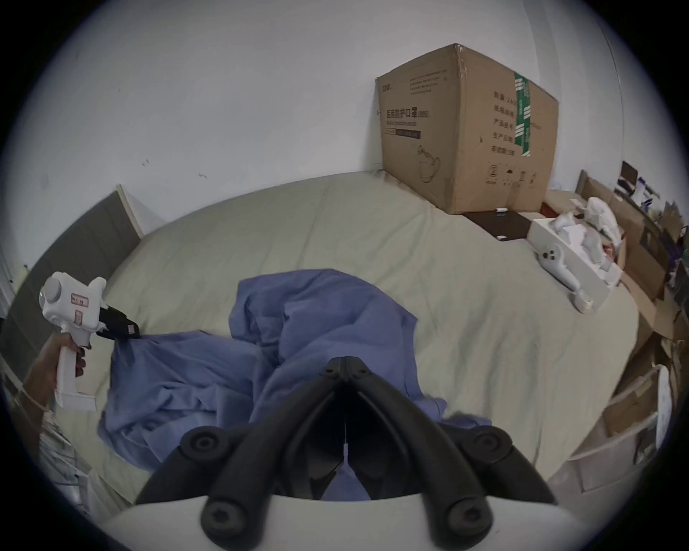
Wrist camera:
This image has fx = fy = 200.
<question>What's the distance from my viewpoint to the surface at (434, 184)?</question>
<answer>55.5 centimetres</answer>
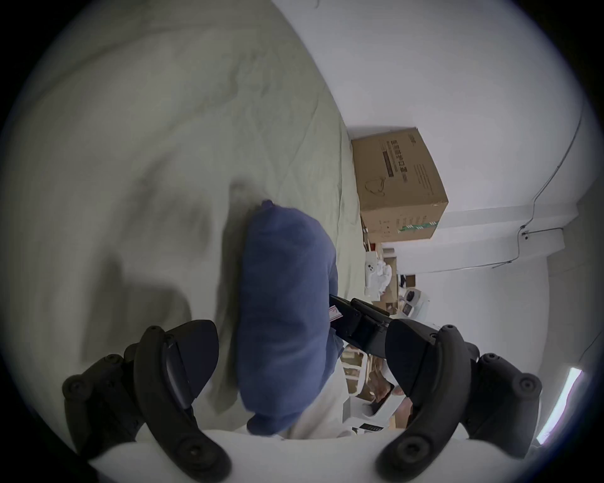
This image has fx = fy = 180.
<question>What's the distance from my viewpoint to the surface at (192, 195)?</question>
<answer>10.8 centimetres</answer>
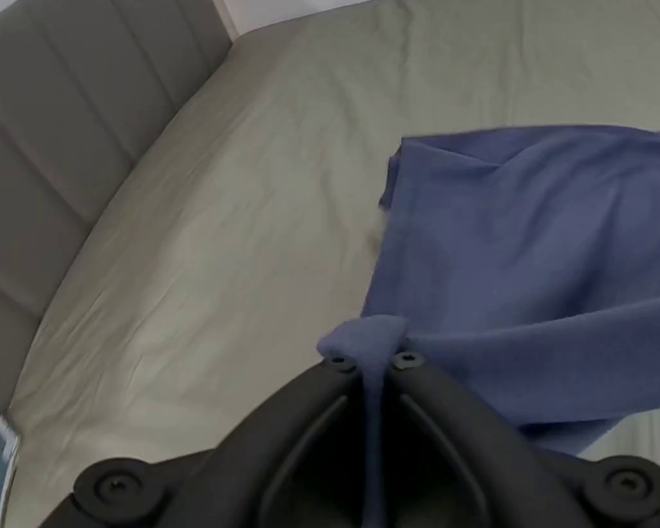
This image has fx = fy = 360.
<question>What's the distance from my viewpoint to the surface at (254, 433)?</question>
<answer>7.2 centimetres</answer>
